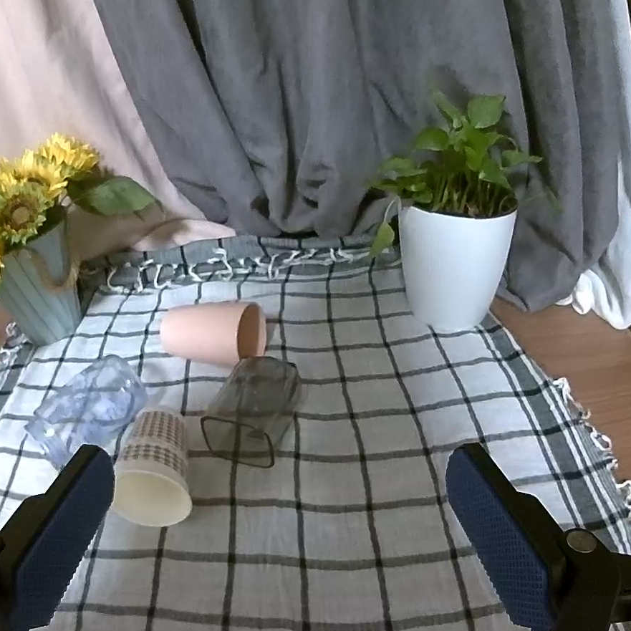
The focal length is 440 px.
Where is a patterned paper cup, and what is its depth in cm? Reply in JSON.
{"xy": [151, 488], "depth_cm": 31.5}
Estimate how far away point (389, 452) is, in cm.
37.6
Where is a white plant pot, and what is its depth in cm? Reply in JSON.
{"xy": [453, 258], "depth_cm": 44.0}
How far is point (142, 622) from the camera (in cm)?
26.4
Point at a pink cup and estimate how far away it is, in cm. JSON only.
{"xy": [215, 333], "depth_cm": 46.5}
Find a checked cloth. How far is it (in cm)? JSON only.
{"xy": [318, 608], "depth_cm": 26.7}
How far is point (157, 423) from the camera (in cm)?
36.3
